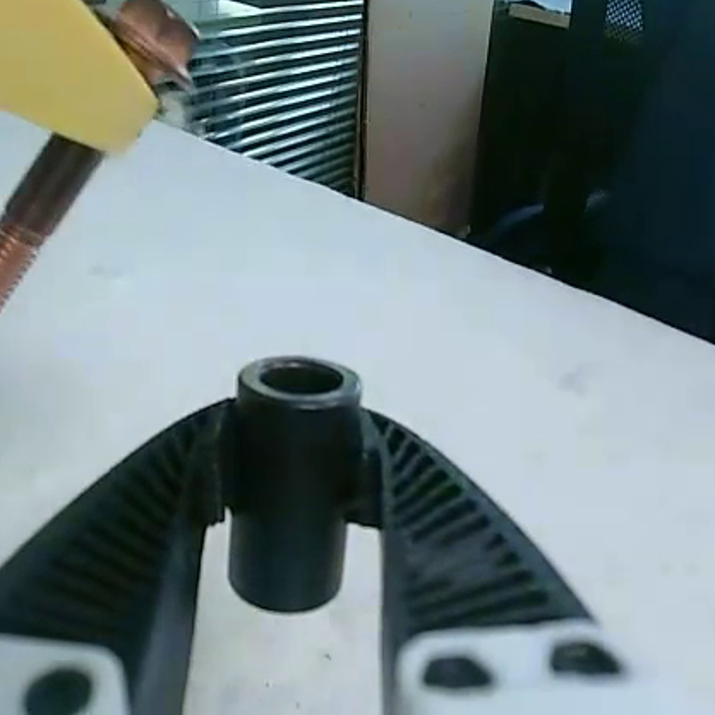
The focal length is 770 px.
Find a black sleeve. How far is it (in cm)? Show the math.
Position in the image: (294, 484)
Edge pixels: (264, 607), (314, 358)
Apparent size = √((314 − 264)² + (607 − 358)²) = 254 px
Actual size ≈ 4.3 cm
Distance from the camera = focal length × actual size ÷ apparent size = 770 × 4.3 ÷ 254 = 13.0 cm
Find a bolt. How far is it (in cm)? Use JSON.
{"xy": [43, 218], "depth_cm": 15.0}
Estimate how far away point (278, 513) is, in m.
0.13
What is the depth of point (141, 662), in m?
0.08
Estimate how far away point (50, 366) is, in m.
0.35
